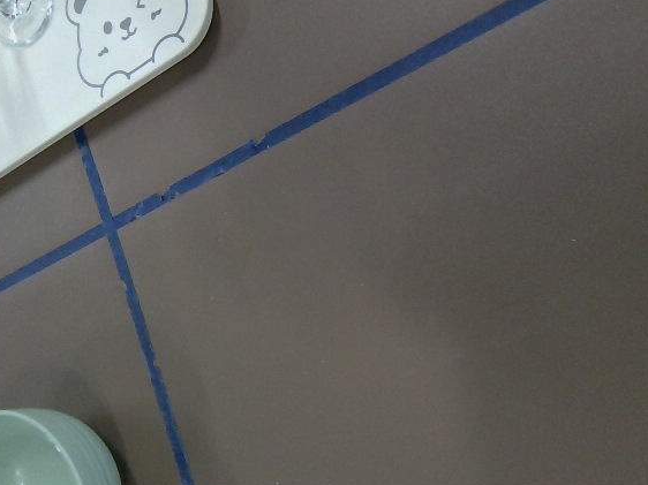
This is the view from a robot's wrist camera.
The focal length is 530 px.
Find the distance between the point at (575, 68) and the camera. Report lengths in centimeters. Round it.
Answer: Looks like 27 cm.
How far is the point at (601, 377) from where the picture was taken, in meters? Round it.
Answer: Around 0.26 m.
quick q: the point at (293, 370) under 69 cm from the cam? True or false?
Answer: true
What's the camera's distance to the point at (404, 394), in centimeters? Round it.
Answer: It's roughly 30 cm from the lens.
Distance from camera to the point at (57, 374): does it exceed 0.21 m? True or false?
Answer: true
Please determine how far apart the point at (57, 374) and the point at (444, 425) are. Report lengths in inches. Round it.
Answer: Roughly 11 in.
